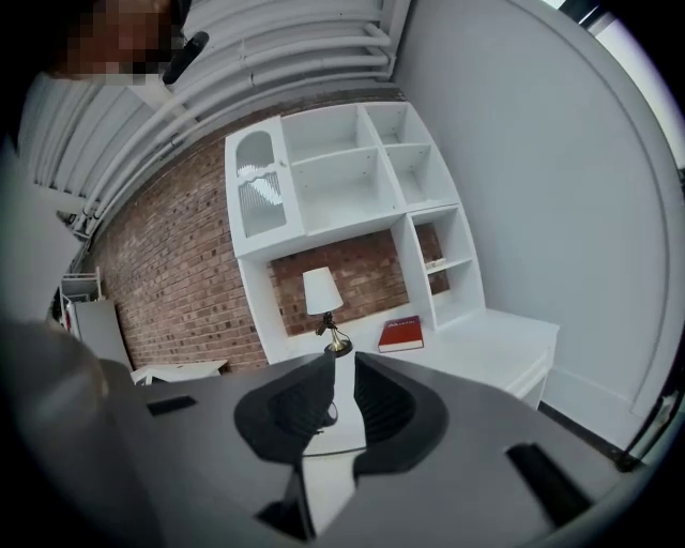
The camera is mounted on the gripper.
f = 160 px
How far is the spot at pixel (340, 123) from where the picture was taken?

71.8 cm

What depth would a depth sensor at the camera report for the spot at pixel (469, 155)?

68.6 cm

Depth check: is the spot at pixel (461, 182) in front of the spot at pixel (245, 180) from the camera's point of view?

no

